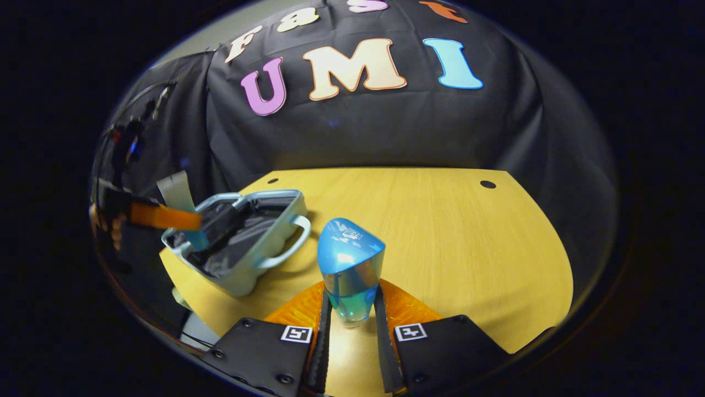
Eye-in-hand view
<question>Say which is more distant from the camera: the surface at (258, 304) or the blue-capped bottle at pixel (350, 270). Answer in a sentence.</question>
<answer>Between the surface at (258, 304) and the blue-capped bottle at pixel (350, 270), the one lying at greater depth is the surface at (258, 304).</answer>
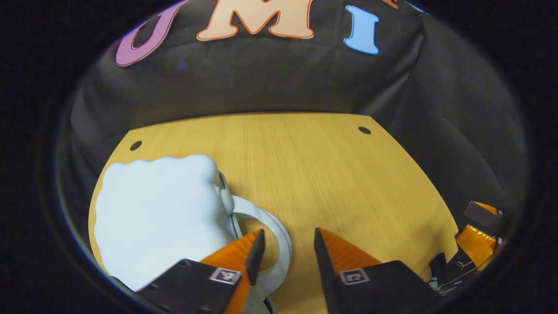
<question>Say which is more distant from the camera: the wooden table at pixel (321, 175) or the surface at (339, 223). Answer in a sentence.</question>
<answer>Between the wooden table at pixel (321, 175) and the surface at (339, 223), the one lying at greater depth is the wooden table at pixel (321, 175).</answer>
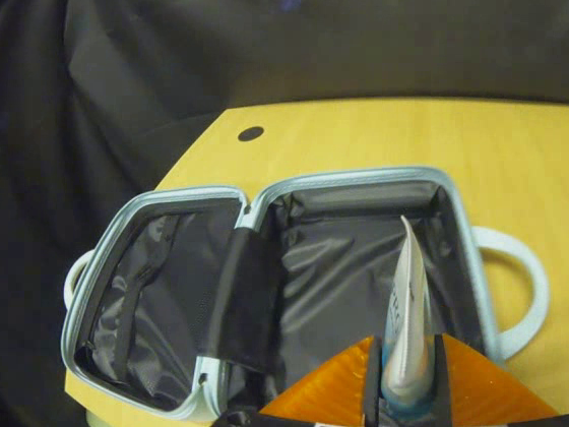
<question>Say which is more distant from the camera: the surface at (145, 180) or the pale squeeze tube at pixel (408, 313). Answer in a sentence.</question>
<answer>Between the surface at (145, 180) and the pale squeeze tube at pixel (408, 313), the one lying at greater depth is the surface at (145, 180).</answer>
